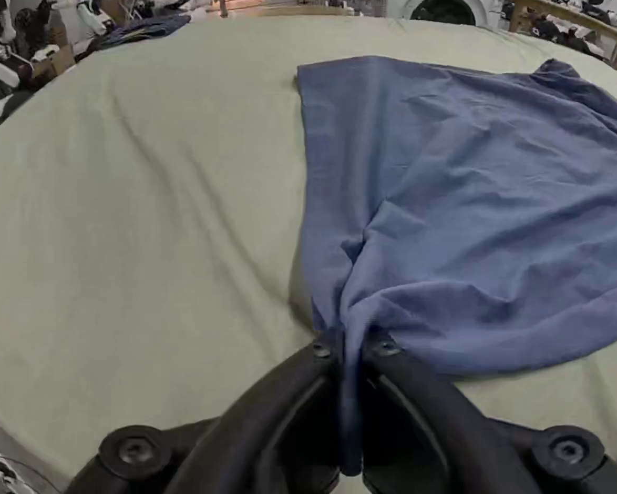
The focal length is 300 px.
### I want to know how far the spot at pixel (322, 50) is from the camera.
Approx. 47.9 centimeters.

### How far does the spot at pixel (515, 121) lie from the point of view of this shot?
Approx. 28.4 centimeters.

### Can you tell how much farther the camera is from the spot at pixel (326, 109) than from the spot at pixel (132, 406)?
Approx. 16.1 centimeters.

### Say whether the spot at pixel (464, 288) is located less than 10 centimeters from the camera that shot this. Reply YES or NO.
NO.

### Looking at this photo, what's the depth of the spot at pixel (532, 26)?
Approx. 315.5 centimeters.

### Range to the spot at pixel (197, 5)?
Approx. 287.7 centimeters.

